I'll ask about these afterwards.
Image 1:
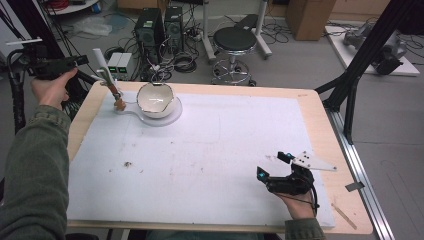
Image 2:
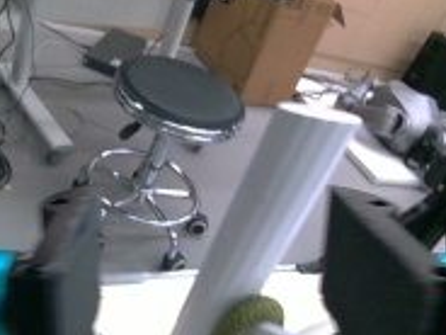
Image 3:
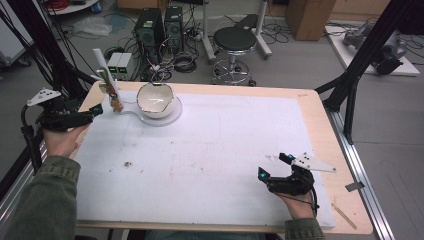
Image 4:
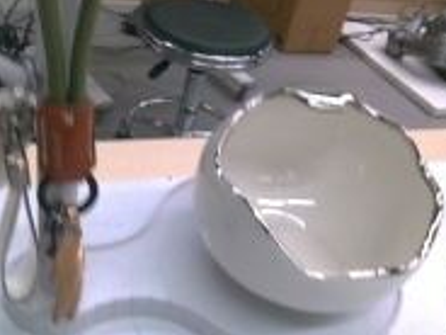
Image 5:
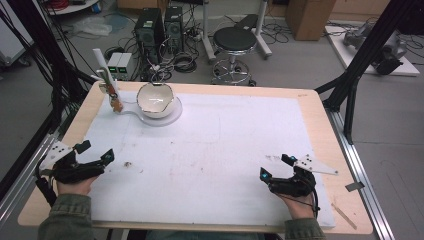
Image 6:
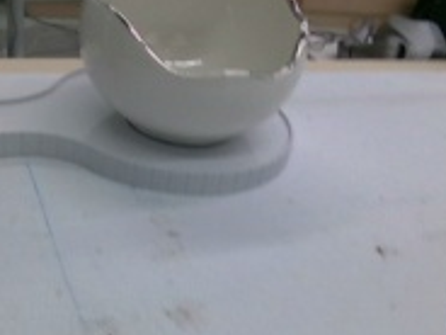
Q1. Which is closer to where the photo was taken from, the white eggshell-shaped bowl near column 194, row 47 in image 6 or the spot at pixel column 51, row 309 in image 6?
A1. the spot at pixel column 51, row 309 in image 6

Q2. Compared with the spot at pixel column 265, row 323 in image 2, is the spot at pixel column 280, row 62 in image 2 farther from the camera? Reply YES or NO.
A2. YES

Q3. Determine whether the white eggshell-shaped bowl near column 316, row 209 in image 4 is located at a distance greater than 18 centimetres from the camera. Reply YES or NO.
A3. YES

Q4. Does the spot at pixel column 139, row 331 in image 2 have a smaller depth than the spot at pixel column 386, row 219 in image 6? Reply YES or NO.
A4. NO

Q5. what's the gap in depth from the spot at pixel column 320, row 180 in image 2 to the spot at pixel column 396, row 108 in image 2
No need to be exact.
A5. around 231 centimetres

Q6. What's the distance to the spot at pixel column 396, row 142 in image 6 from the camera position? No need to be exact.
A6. around 43 centimetres

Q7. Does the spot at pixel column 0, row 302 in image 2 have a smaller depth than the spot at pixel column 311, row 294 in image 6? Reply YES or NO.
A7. YES

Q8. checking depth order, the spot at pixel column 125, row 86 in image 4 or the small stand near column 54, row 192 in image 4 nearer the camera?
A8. the small stand near column 54, row 192 in image 4

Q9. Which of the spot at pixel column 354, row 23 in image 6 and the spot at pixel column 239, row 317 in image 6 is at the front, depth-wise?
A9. the spot at pixel column 239, row 317 in image 6

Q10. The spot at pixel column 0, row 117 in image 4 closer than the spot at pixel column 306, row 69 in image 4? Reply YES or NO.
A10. YES

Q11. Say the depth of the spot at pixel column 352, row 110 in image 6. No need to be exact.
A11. around 47 centimetres

